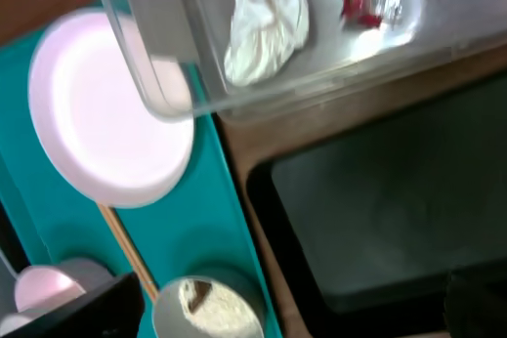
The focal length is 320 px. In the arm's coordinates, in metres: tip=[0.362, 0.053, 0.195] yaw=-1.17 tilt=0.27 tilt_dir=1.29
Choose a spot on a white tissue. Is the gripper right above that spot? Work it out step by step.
White tissue: pixel (270, 21)
Where the gripper would land: (341, 158)
Error right in the image ≈ -0.051 m
Error up in the image ≈ 0.107 m
Image right, in the arm's axes = (cos(yaw), sin(yaw)) = (cos(-1.17), sin(-1.17)) = (0.390, -0.921)
Image up, in the arm's axes = (-sin(yaw), cos(yaw)) = (0.921, 0.390)
Move = error right * image right + error up * image up = -0.051 * (0.390, -0.921) + 0.107 * (0.921, 0.390) = (0.079, 0.089) m
Target = tip + move = (0.362, 0.053) + (0.079, 0.089) = (0.441, 0.142) m
Distance to move = sqrt(0.079^2 + 0.089^2) = 0.119 m
Lined up (within 0.02 m)? 0.119 >= 0.02, so no
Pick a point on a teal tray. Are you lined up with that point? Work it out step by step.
Teal tray: pixel (188, 231)
Where the gripper would land: (341, 158)
Error right in the image ≈ -0.160 m
Error up in the image ≈ -0.088 m
Image right, in the arm's axes = (cos(yaw), sin(yaw)) = (cos(-1.17), sin(-1.17)) = (0.390, -0.921)
Image up, in the arm's axes = (-sin(yaw), cos(yaw)) = (0.921, 0.390)
Move = error right * image right + error up * image up = -0.160 * (0.390, -0.921) + (-0.088) * (0.921, 0.390) = (-0.143, 0.113) m
Target = tip + move = (0.362, 0.053) + (-0.143, 0.113) = (0.219, 0.166) m
Distance to move = sqrt((-0.143)^2 + 0.113^2) = 0.182 m
Lined up (within 0.02 m)? 0.182 >= 0.02, so no
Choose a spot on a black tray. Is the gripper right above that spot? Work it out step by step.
Black tray: pixel (454, 189)
Where the gripper would land: (341, 158)
Error right in the image ≈ 0.096 m
Error up in the image ≈ -0.021 m
Image right, in the arm's axes = (cos(yaw), sin(yaw)) = (cos(-1.17), sin(-1.17)) = (0.390, -0.921)
Image up, in the arm's axes = (-sin(yaw), cos(yaw)) = (0.921, 0.390)
Move = error right * image right + error up * image up = 0.096 * (0.390, -0.921) + (-0.021) * (0.921, 0.390) = (0.018, -0.097) m
Target = tip + move = (0.362, 0.053) + (0.018, -0.097) = (0.380, -0.044) m
Distance to move = sqrt(0.018^2 + (-0.097)^2) = 0.099 m
Lined up (within 0.02 m)? 0.099 >= 0.02, so no
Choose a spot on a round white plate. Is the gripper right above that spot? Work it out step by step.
Round white plate: pixel (117, 151)
Where the gripper would land: (341, 158)
Error right in the image ≈ -0.231 m
Error up in the image ≈ -0.003 m
Image right, in the arm's axes = (cos(yaw), sin(yaw)) = (cos(-1.17), sin(-1.17)) = (0.390, -0.921)
Image up, in the arm's axes = (-sin(yaw), cos(yaw)) = (0.921, 0.390)
Move = error right * image right + error up * image up = -0.231 * (0.390, -0.921) + (-0.003) * (0.921, 0.390) = (-0.093, 0.212) m
Target = tip + move = (0.362, 0.053) + (-0.093, 0.212) = (0.269, 0.265) m
Distance to move = sqrt((-0.093)^2 + 0.212^2) = 0.232 m
Lined up (within 0.02 m)? 0.232 >= 0.02, so no
